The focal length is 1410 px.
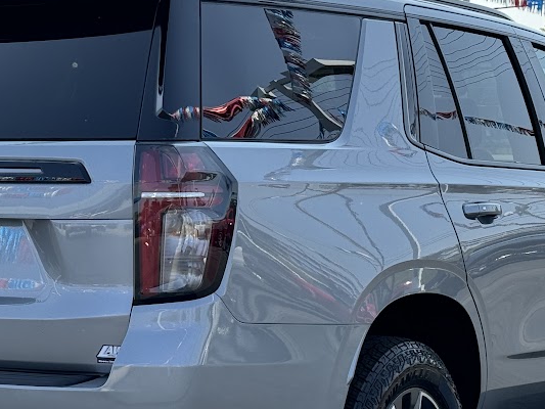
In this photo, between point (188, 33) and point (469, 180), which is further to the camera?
point (469, 180)

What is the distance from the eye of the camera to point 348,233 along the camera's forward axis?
402 cm

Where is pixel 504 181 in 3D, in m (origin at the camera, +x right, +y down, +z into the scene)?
(0.79, -0.08, 4.89)

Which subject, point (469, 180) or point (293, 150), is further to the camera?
point (469, 180)

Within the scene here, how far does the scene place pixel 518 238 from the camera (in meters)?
4.86

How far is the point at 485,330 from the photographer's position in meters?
4.67

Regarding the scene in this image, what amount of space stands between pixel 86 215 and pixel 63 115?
1.01 ft

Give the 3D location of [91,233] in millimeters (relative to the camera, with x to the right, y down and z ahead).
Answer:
(-463, 74, 3609)

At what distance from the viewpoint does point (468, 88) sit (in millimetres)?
4948

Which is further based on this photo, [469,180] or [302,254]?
[469,180]

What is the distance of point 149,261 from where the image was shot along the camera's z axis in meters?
3.58

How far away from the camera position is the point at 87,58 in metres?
3.80

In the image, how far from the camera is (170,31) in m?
3.78

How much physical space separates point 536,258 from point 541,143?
20.3 inches

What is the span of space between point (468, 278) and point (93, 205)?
1.45m

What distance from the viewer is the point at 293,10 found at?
167 inches

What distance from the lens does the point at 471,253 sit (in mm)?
4582

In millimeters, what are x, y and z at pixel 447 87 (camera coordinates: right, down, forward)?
(588, -393, 4819)

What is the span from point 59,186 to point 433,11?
175cm

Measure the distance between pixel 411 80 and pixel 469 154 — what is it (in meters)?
0.37

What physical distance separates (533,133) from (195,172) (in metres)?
1.99
